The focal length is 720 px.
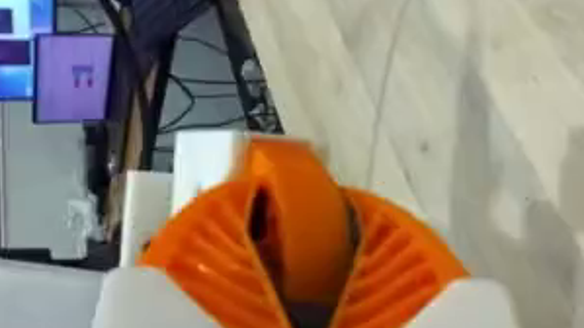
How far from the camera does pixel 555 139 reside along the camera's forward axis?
0.317 meters

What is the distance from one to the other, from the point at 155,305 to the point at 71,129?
2308 millimetres

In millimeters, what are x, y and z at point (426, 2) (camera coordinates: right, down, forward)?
(77, -92, 409)

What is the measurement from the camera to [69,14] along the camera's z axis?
2340 millimetres

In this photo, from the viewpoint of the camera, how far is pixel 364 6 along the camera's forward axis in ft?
1.570

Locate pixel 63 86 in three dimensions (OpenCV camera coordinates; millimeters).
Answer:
(-723, -244, 2278)

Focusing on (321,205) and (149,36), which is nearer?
(321,205)

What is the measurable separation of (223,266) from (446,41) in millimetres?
263

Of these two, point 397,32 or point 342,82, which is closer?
point 397,32

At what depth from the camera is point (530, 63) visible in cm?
33.2

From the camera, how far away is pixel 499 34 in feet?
1.156

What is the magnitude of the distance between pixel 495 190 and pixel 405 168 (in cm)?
8.6

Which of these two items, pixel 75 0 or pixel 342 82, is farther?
pixel 75 0

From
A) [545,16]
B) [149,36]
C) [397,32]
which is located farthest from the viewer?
[149,36]

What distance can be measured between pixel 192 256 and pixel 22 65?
234.3cm

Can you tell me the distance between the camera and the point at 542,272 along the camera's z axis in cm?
32.6

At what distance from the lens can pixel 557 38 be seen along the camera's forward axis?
31.6cm

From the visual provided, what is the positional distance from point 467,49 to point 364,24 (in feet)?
0.387

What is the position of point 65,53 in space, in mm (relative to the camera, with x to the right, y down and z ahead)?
(-688, -335, 2190)

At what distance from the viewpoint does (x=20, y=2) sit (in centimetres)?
215.7

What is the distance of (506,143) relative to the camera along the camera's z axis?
1.138ft

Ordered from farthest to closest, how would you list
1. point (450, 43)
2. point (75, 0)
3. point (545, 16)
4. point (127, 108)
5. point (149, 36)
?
point (75, 0) → point (127, 108) → point (149, 36) → point (450, 43) → point (545, 16)

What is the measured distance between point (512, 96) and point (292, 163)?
0.627ft
